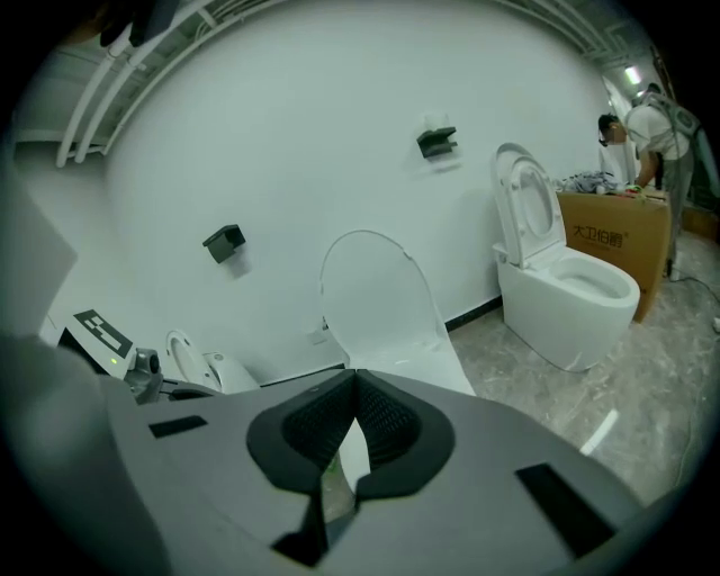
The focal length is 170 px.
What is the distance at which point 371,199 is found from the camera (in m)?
0.73

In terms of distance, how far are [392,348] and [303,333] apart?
606mm

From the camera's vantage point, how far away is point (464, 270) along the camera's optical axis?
88.3 centimetres

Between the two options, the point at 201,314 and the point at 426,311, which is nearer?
the point at 426,311

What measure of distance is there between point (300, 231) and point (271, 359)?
0.86 metres

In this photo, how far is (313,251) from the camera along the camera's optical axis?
0.80 m

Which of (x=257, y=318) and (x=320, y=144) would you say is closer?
(x=320, y=144)

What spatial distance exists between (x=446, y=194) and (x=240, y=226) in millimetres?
1042

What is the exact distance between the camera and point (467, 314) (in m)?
0.98

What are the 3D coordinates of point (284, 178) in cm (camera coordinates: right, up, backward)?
(-34.8, 49.4, -67.1)

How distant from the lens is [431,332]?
0.52m

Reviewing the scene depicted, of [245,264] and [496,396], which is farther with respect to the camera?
[245,264]

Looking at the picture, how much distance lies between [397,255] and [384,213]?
358 millimetres

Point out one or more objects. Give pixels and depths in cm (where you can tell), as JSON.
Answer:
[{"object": "lid", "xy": [377, 298], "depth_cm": 53.5}, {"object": "cardboard box", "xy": [613, 231]}]

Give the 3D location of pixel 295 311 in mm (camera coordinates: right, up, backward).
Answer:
(-358, -142, -907)

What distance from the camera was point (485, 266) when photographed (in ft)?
2.88

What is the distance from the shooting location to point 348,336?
0.57m

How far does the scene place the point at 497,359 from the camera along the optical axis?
2.294ft
